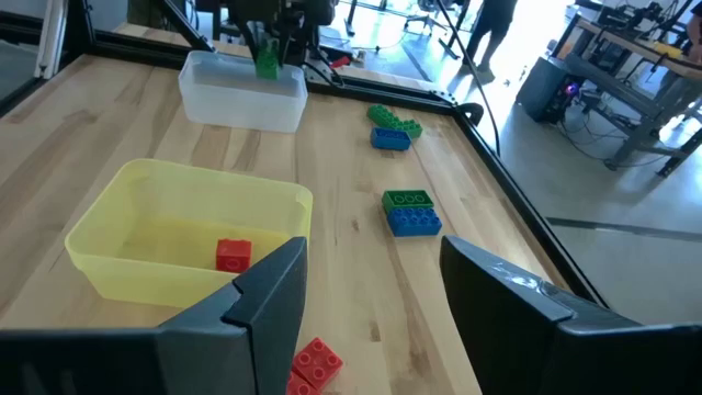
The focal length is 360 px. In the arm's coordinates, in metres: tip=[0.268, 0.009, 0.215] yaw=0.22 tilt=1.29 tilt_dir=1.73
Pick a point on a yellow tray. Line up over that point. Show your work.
Yellow tray: pixel (131, 209)
Spot straight below the gripper: below the image
Gap right in the image ≈ -0.194 m
Gap up in the image ≈ 0.200 m
Image right, in the arm's axes = (cos(yaw), sin(yaw)) = (cos(0.22), sin(0.22)) = (0.976, 0.218)
Image up, in the arm's axes = (-sin(yaw), cos(yaw)) = (-0.218, 0.976)
Move = gap right × image right + gap up × image up = -0.194 × (0.976, 0.218) + 0.200 × (-0.218, 0.976) = (-0.233, 0.153) m
New position = tip + move = (0.268, 0.009) + (-0.233, 0.153) = (0.035, 0.162) m
Length of the move = √((-0.233)² + 0.153²) = 0.279 m
Lined up already (within 0.02 m)? 0.279 ≥ 0.02, so no
